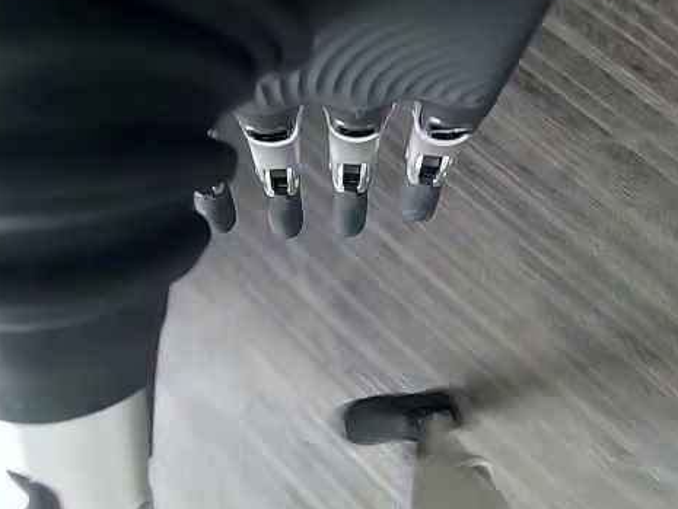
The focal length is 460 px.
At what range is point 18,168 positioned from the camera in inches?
1.74

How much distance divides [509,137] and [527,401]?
38.7cm

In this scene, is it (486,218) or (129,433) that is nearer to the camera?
(129,433)

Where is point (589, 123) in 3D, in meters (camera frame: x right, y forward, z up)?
(0.323, 0.640, 0.167)

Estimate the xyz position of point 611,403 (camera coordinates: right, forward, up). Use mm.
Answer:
(389, 664, -214)

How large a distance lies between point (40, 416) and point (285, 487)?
0.956 metres

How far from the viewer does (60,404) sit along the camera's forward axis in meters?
0.057

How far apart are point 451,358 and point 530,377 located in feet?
0.376

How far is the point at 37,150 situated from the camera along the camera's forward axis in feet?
0.148

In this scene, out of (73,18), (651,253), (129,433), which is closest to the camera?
(73,18)

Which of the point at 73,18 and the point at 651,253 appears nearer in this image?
the point at 73,18

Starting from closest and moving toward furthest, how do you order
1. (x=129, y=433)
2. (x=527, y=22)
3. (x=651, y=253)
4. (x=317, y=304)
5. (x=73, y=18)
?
(x=73, y=18), (x=129, y=433), (x=527, y=22), (x=651, y=253), (x=317, y=304)

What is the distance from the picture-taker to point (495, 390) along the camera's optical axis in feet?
2.328

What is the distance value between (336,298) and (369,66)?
0.724m

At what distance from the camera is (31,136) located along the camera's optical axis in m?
0.045

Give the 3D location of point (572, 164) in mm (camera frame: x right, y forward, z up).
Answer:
(308, 649, 117)

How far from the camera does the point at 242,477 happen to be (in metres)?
0.936

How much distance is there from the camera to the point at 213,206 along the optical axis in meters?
0.184

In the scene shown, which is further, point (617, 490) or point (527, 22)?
point (617, 490)

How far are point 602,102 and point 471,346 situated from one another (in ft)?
1.208

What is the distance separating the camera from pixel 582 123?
0.642 metres

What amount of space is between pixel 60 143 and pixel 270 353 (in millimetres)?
865

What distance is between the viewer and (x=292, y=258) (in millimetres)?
835
